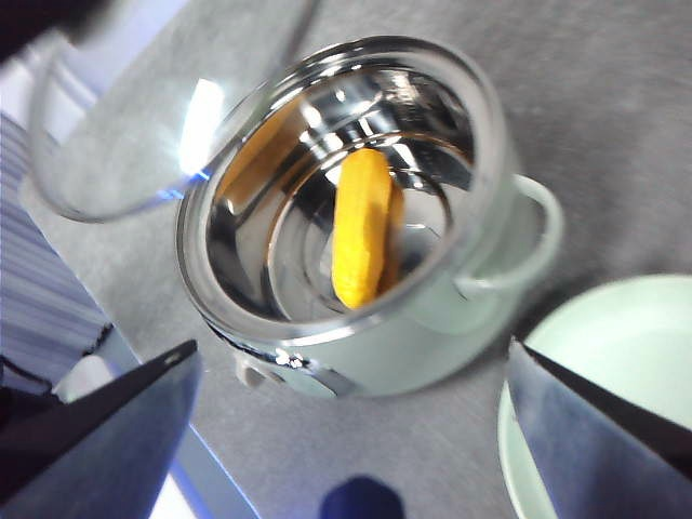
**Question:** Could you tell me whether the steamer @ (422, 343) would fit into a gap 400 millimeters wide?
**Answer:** Yes

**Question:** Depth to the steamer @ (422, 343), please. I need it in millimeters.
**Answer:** ~294 millimeters

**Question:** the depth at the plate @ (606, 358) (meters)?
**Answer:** ~0.324 meters

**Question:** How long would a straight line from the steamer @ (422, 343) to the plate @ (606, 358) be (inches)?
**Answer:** ~5.1 inches

